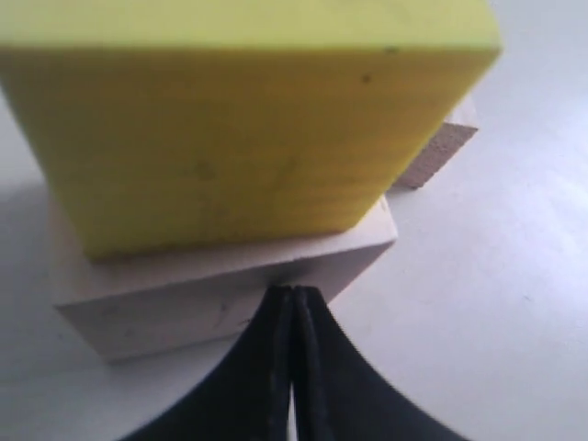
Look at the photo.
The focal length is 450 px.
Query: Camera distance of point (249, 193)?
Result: 7.7 centimeters
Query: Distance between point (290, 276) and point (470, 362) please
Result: 11.3 centimeters
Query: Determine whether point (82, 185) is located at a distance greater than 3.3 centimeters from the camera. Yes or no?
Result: Yes
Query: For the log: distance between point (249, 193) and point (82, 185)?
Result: 2.6 centimeters
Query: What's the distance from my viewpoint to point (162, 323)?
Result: 12.0 centimeters
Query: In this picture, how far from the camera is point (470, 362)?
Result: 18.4 centimeters
